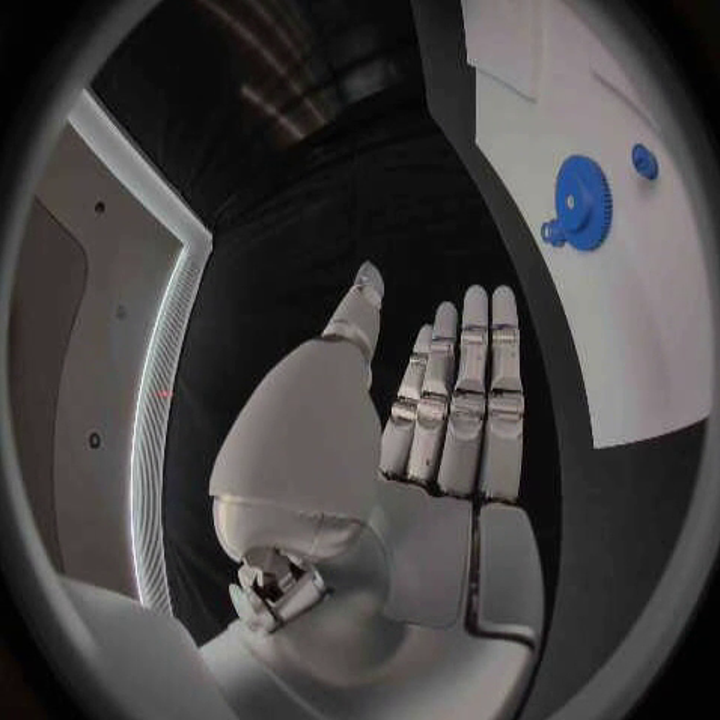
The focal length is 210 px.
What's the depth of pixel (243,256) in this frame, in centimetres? I'd say 111.3 cm.
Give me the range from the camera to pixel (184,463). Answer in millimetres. About 833 mm.
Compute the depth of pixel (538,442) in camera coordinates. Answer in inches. The camera is 14.7 in from pixel (538,442).
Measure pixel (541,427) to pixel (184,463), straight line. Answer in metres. Close to 1.528 m.
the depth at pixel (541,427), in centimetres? I'd estimate 38.2 cm.
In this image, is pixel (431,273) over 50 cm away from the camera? yes
